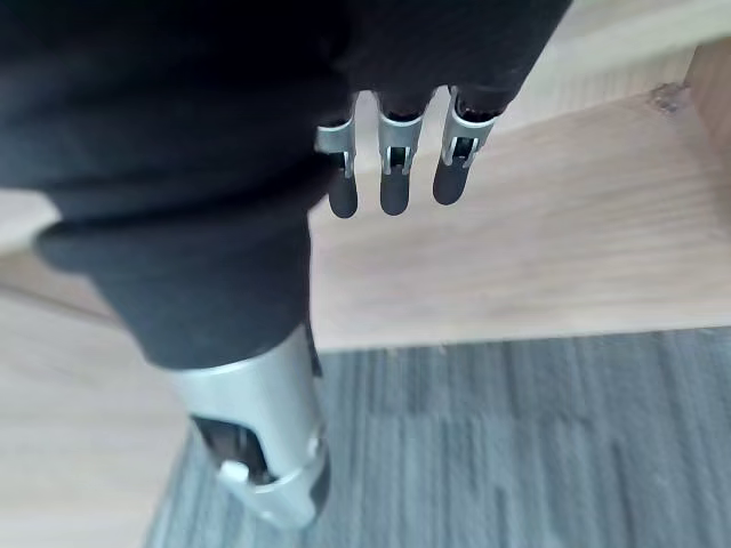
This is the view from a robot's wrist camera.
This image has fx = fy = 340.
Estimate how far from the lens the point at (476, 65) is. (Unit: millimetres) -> 57 millimetres
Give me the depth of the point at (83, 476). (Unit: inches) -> 17.1 inches
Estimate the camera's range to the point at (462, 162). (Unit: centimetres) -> 14.6 centimetres
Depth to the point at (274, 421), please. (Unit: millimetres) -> 98 millimetres
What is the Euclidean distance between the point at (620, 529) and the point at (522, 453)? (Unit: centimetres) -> 12.1 centimetres
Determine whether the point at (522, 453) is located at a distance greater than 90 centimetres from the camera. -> no
